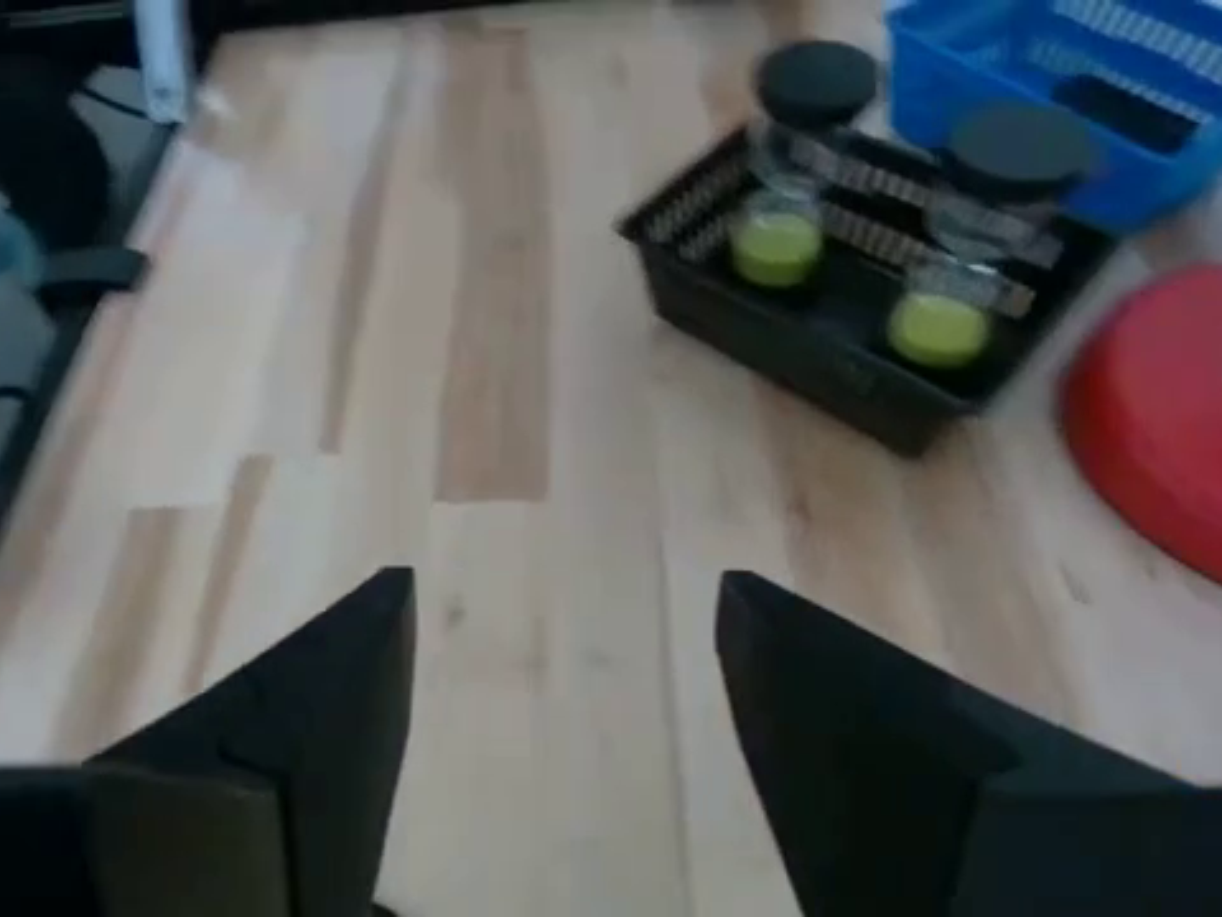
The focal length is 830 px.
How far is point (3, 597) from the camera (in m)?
0.332
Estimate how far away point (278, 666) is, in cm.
7.6
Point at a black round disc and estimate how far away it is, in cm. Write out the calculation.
Position in the image: (813, 75)
Opposite edges: (757, 85), (877, 85)
Size in pixels = 877 - 757 = 120 px
Actual size ≈ 4.2 cm
Distance from the camera = focal length * actual size / size in pixels = 830 * 4.2 / 120 = 29.1 cm
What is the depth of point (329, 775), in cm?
6.9
